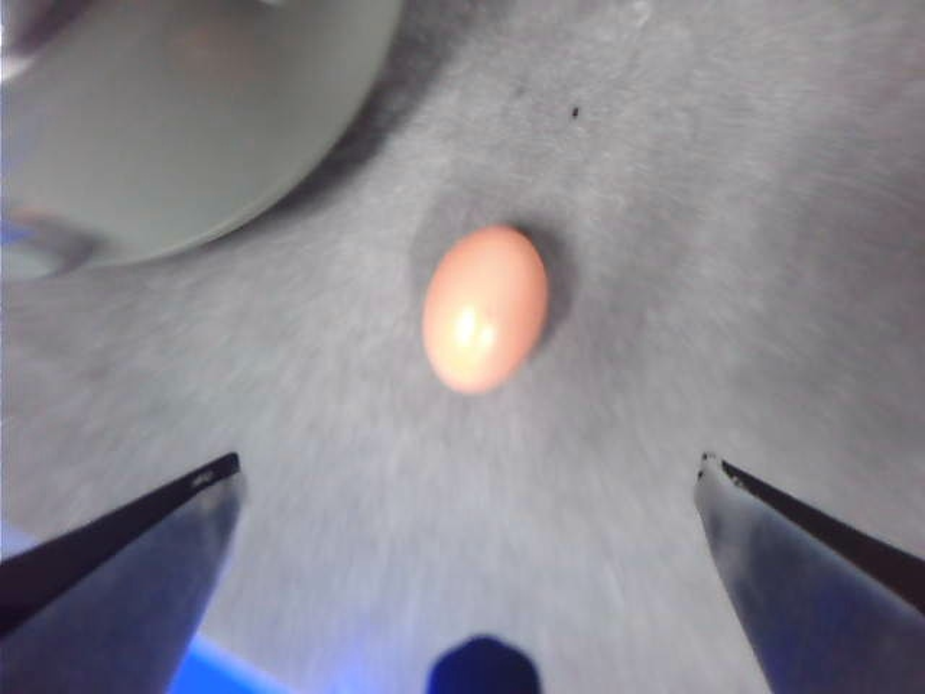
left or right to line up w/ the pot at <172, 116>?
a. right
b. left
b
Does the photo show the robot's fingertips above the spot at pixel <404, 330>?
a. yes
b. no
b
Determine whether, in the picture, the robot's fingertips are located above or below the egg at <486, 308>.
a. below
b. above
a
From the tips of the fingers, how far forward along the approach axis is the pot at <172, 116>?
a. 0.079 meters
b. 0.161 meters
a
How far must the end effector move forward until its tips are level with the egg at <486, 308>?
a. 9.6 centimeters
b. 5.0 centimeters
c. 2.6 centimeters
a
